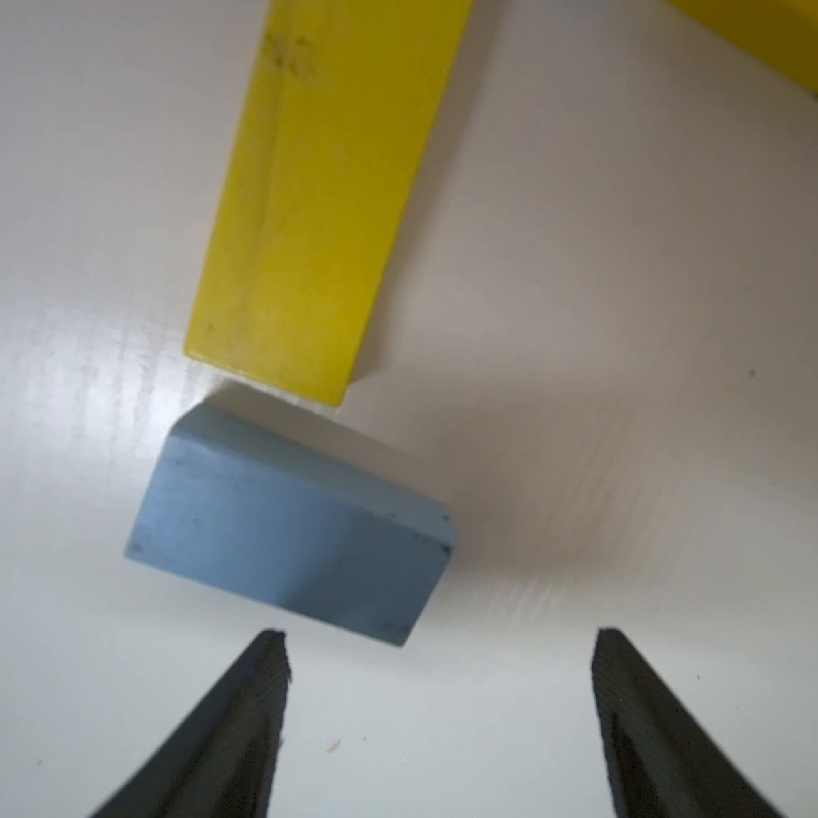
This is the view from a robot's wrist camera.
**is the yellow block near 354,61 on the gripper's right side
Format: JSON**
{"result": false}

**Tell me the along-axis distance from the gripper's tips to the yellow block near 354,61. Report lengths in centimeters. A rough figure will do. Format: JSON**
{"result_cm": 3}

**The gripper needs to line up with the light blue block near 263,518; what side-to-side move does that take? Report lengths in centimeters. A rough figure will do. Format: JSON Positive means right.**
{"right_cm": -3}

